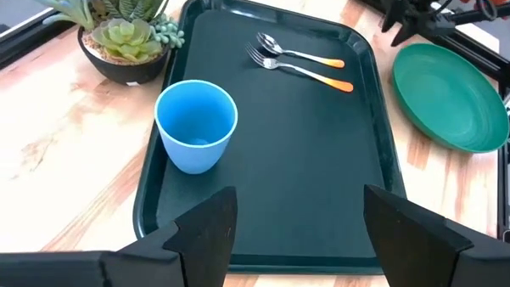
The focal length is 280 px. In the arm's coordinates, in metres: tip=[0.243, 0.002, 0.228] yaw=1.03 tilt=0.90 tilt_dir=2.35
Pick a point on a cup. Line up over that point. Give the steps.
Cup: pixel (197, 121)
Spot straight below the gripper: (220, 265)
Gap right in the picture ≈ -0.048 m
Gap up in the picture ≈ 0.158 m
Picture right, in the arm's axes = (cos(yaw), sin(yaw)) = (cos(1.03), sin(1.03)) = (0.515, 0.857)
Picture up, in the arm's axes = (-sin(yaw), cos(yaw)) = (-0.857, 0.515)
Move = gap right × picture right + gap up × picture up = -0.048 × (0.515, 0.857) + 0.158 × (-0.857, 0.515) = (-0.160, 0.040) m
New position = tip + move = (0.243, 0.002) + (-0.160, 0.040) = (0.083, 0.042) m
Length of the move = √((-0.160)² + 0.040²) = 0.165 m
Lined up before the move (within 0.02 m)? 0.165 ≥ 0.02, so no
